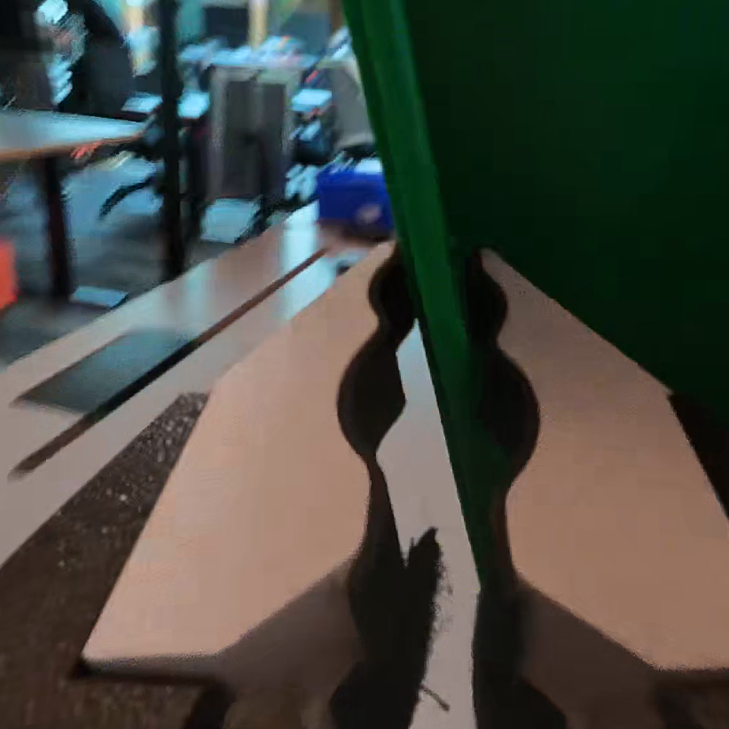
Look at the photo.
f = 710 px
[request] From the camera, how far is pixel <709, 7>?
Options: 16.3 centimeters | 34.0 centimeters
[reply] 16.3 centimeters
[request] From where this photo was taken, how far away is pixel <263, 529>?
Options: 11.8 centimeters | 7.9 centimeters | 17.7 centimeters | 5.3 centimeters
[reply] 7.9 centimeters
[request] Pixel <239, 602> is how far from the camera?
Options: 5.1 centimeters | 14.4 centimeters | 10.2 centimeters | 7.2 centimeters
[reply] 7.2 centimeters
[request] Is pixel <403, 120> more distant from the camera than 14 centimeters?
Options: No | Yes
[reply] No
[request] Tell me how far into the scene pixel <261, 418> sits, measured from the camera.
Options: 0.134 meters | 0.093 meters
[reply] 0.093 meters
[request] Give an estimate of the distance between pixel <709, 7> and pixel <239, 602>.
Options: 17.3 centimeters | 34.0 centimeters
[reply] 17.3 centimeters
